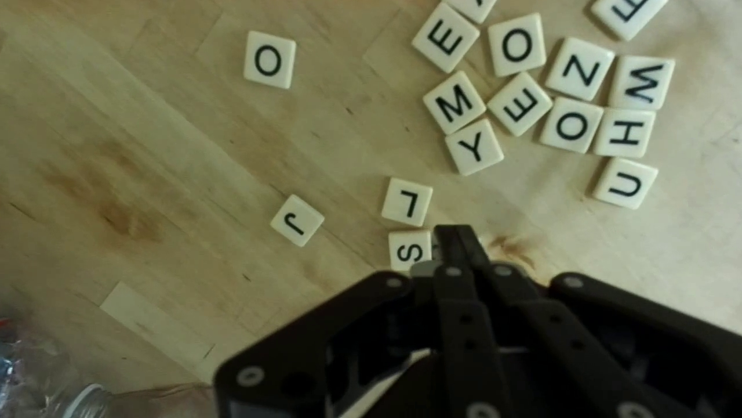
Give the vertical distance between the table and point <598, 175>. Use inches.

0.0 inches

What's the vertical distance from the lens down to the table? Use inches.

7.0 inches

